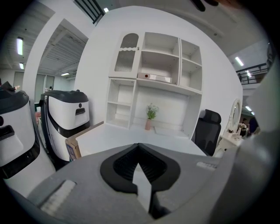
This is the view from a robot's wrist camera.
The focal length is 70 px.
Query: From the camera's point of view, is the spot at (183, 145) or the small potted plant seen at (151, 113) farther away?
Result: The small potted plant seen at (151, 113).
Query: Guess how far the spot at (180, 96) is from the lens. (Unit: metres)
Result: 0.793 meters.
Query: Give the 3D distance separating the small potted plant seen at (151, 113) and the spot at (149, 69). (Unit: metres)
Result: 0.581 meters.
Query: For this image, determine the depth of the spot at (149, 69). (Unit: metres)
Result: 0.790 meters.
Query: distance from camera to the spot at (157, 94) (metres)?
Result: 0.831 meters.
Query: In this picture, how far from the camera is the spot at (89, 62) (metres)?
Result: 0.886 meters.
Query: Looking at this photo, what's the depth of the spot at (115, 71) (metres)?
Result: 0.596 meters.
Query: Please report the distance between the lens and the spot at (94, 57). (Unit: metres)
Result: 0.862 meters.
